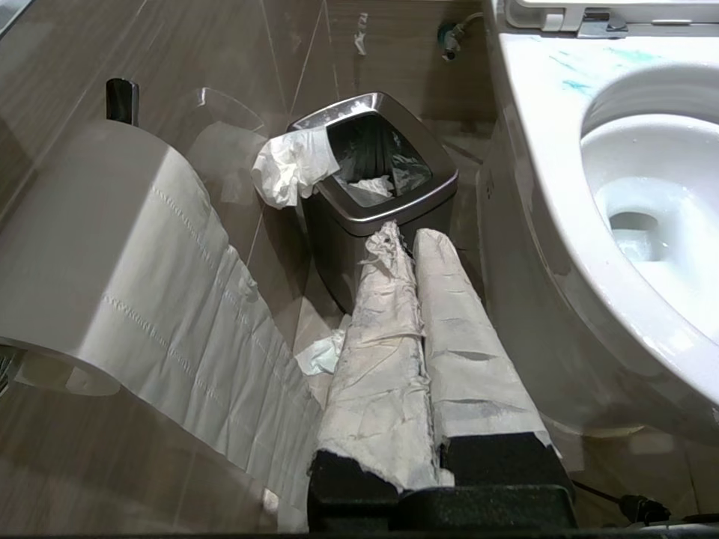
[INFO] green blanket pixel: not in the image
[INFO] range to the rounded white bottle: not found
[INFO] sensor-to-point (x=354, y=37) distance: 98 cm
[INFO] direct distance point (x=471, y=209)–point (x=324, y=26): 44 cm
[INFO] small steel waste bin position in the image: (x=374, y=177)
